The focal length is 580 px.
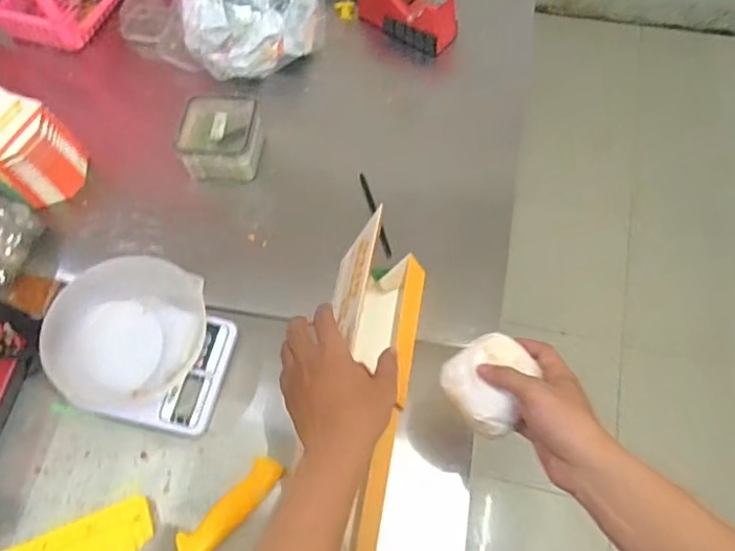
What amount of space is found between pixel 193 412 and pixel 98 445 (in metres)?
0.12

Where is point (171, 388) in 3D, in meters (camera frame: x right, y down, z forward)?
(-0.222, 0.128, 0.660)

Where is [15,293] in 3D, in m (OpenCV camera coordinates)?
(-0.446, 0.023, 0.736)

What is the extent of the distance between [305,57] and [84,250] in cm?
43.0

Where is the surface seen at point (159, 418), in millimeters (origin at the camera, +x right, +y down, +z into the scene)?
(-231, 160, 646)

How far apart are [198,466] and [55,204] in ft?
1.44

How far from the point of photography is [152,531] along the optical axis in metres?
0.61

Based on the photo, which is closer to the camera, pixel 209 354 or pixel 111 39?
pixel 209 354

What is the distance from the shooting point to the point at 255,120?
0.80 meters

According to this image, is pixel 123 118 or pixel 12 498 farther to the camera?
pixel 123 118

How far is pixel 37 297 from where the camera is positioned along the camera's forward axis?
73.3 centimetres

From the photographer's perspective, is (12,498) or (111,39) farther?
(111,39)

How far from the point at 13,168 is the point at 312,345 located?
51.4 centimetres

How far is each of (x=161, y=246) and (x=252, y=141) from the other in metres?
0.19

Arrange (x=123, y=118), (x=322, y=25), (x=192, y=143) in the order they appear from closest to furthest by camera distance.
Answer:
(x=192, y=143) → (x=322, y=25) → (x=123, y=118)

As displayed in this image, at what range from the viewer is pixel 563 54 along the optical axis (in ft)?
7.48

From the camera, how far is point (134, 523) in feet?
2.02

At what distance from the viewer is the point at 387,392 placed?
481mm

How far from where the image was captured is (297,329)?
0.51 m

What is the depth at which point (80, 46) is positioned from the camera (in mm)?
941

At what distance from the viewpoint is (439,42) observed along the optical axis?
0.89 m

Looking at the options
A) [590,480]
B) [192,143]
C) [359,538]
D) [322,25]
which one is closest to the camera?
[590,480]

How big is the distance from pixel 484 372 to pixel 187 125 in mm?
531
